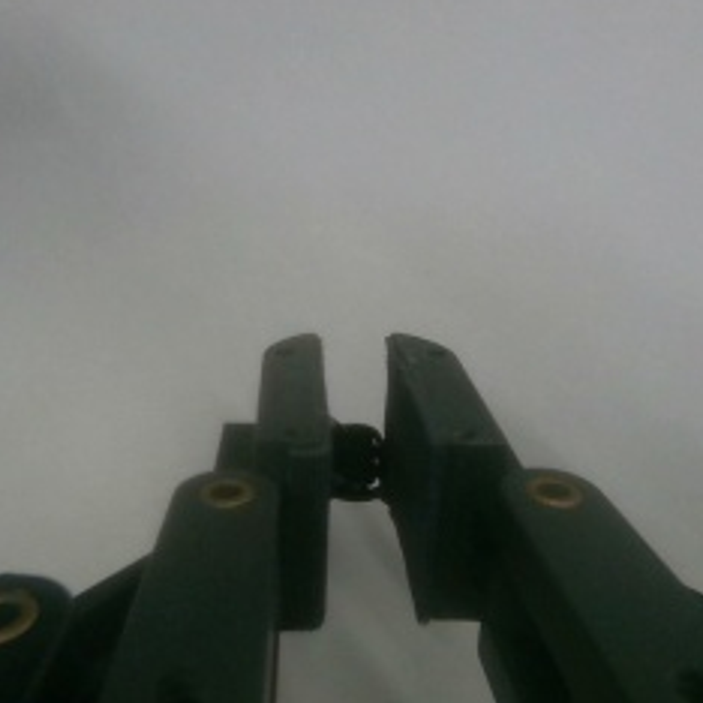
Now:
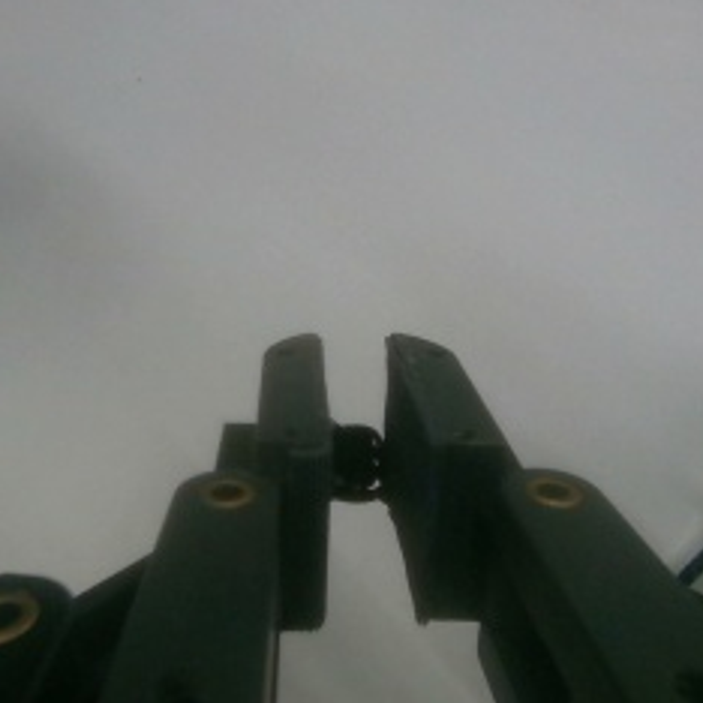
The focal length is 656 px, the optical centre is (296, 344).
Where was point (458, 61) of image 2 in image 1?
out of view
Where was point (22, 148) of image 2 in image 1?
[37, 51]
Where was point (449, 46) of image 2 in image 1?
out of view
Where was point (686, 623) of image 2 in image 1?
on the gripper
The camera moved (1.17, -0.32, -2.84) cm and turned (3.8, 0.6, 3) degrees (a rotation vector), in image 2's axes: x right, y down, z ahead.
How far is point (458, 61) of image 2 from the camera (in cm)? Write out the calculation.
Match in image 1: out of view, so can't triangulate
Depth by eye ≈ 26.4 cm
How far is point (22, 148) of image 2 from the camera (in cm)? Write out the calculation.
Match in image 1: (37, 51)
Lens distortion: small
Corrected for the turn = (37, 51) rotated by (-3.8, -0.6, -3) degrees = (22, 114)
Parallax in y = 114 - 148 = -34 px
Pixels from centre = 114 - 344 = -230 px
Depth = (focal length × move down - pixels from centre × move ahead) / parallax = (656 × (-0.32) - (-230) × (-2.84)) / (-34) = (-209.92 - 653.2) / (-34) = -863.12 / (-34) = 25.4 cm
